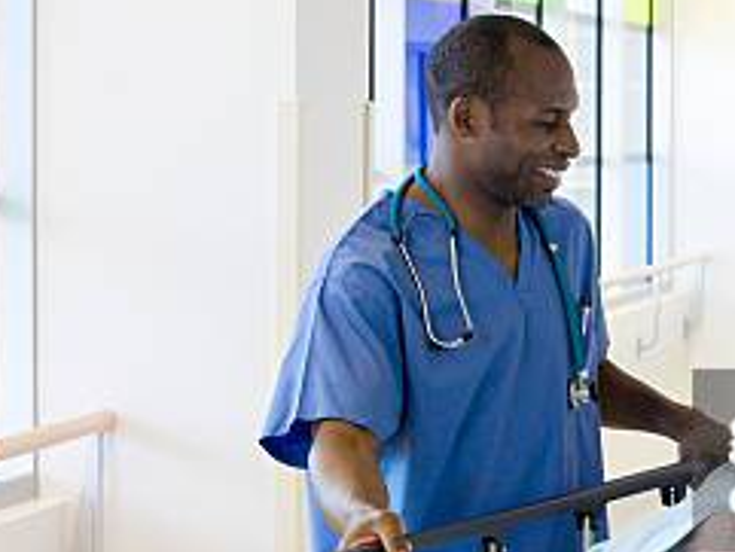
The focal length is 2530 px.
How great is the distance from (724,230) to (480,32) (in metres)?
9.30

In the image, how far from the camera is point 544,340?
12.8ft

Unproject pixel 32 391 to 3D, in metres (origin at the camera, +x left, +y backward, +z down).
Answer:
(0.73, -5.55, 0.25)

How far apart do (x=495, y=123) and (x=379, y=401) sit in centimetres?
43

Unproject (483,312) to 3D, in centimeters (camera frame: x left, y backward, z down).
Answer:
(-17, -379, 5)

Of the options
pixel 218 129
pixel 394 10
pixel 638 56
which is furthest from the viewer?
pixel 638 56

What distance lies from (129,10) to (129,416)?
0.87 metres

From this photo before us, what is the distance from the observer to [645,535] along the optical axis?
3.83m

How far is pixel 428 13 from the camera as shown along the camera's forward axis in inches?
364

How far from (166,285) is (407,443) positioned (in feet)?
5.72

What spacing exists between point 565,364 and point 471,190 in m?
0.36

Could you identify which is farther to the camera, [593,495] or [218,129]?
[218,129]

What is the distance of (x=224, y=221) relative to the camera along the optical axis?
5392mm

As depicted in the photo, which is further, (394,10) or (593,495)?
(394,10)

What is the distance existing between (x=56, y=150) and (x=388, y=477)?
194 centimetres

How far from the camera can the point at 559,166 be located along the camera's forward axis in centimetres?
371

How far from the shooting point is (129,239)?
17.9ft

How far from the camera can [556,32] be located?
11.2 metres

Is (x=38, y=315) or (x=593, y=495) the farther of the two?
(x=38, y=315)

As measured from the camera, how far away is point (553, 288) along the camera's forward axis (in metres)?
3.96

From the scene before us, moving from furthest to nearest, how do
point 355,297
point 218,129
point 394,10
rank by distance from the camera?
point 394,10
point 218,129
point 355,297

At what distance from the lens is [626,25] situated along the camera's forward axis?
1236cm

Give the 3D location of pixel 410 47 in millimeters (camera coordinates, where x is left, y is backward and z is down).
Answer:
(-152, -9017, -814)
